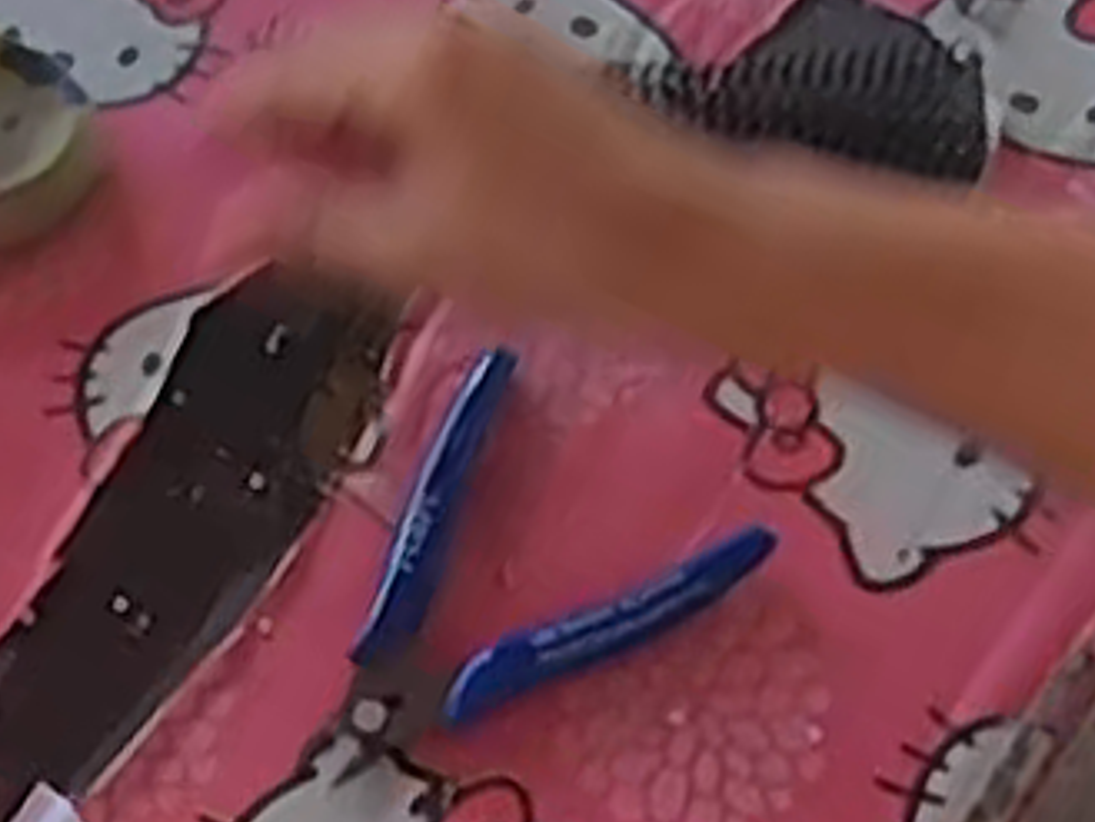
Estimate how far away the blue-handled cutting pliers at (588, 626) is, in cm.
48.3
